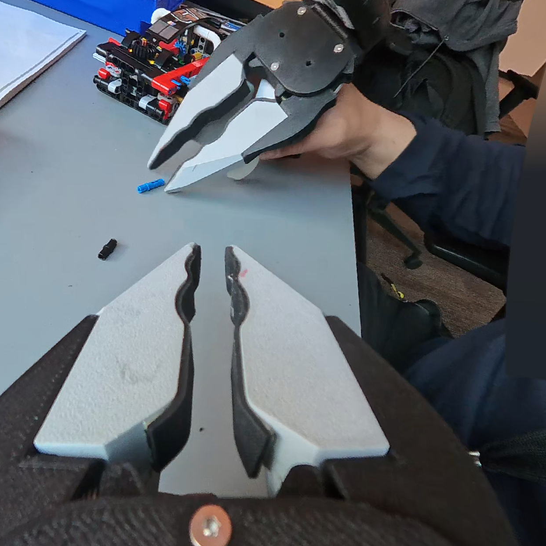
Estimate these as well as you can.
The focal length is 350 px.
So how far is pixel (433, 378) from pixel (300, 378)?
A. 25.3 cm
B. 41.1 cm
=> A
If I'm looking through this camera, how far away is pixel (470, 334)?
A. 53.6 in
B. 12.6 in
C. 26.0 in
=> B
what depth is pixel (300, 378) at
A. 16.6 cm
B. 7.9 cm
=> B
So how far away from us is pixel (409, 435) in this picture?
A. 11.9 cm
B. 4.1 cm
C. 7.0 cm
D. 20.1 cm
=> C
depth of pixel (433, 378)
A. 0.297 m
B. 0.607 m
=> A
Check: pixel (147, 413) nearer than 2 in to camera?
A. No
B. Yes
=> A
